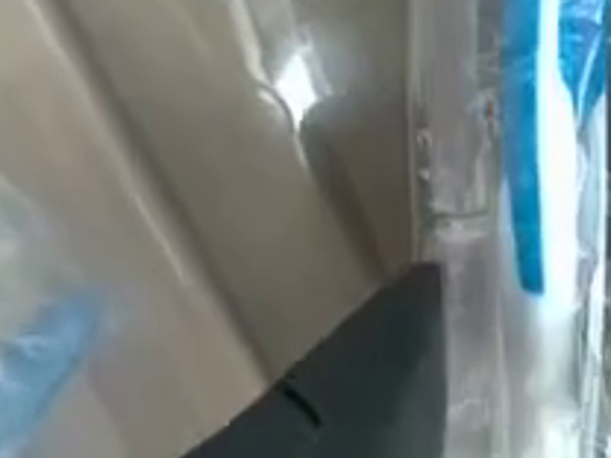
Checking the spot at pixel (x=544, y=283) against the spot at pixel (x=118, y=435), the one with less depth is the spot at pixel (x=544, y=283).
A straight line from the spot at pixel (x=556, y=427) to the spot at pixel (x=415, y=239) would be 1.3 inches long.
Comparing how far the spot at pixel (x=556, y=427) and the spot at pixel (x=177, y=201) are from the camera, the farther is the spot at pixel (x=177, y=201).
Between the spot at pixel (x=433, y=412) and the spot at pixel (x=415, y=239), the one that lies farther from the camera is the spot at pixel (x=415, y=239).
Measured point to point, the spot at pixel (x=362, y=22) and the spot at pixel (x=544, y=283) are 1.8 inches apart.
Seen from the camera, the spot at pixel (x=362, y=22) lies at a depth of 4.8 inches.
